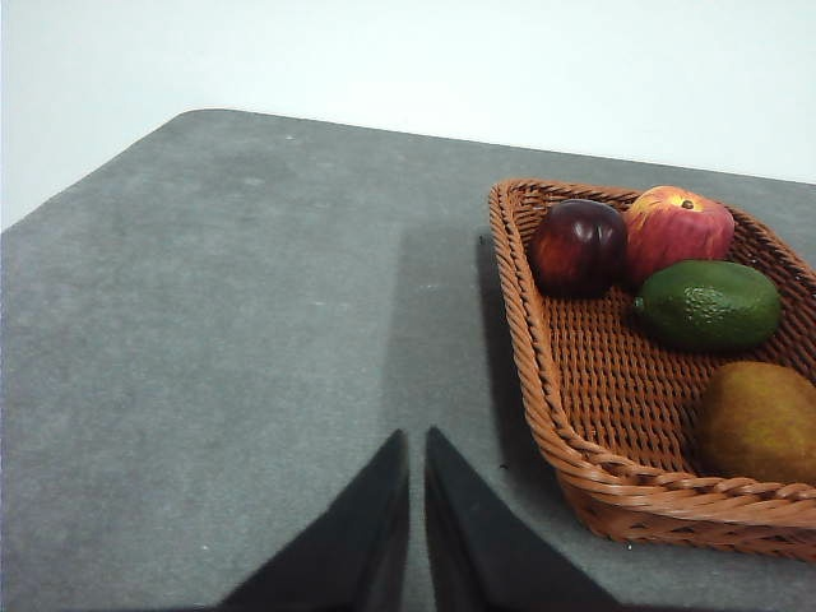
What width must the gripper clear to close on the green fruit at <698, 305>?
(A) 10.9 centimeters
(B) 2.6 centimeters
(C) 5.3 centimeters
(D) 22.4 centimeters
(C) 5.3 centimeters
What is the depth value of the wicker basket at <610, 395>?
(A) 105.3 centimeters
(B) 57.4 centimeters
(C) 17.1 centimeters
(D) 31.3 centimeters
(D) 31.3 centimeters
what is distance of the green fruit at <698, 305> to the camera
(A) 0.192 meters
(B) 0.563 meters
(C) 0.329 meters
(C) 0.329 meters
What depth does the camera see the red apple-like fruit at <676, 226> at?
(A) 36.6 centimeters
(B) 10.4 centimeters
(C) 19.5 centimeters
(A) 36.6 centimeters
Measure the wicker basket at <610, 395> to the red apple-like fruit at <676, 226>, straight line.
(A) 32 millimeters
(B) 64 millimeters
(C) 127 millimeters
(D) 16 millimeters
(C) 127 millimeters
